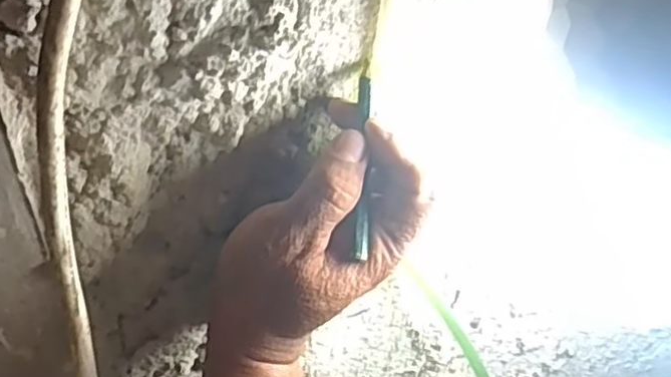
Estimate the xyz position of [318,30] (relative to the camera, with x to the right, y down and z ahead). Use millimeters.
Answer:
(-8, -71, 310)

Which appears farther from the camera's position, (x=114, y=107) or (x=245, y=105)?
(x=245, y=105)

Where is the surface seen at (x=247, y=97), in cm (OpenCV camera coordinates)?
(-4.0, -4.1, 31.1)

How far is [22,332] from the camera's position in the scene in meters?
0.34

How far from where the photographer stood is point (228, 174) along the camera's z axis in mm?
337

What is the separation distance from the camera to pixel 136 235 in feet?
1.06

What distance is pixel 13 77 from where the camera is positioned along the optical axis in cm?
25.7

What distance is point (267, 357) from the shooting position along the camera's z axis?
0.32 metres

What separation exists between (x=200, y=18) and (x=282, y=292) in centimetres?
12.2

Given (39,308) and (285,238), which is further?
(39,308)

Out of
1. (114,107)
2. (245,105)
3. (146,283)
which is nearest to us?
(114,107)

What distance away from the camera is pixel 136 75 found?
0.28 m

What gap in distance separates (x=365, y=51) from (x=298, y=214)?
87mm

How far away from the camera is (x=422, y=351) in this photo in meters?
0.52

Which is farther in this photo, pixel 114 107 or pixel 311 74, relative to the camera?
pixel 311 74

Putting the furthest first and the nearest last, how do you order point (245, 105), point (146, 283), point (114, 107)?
point (146, 283)
point (245, 105)
point (114, 107)

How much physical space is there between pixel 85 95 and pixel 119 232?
7.1cm

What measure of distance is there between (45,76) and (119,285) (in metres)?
0.14

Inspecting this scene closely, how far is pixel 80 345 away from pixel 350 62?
0.18 meters

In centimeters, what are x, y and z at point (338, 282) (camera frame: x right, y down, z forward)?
(0.1, 4.1, 30.5)

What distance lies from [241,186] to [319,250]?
64mm

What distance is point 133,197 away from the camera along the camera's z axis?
0.31m

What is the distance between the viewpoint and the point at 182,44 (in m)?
0.28
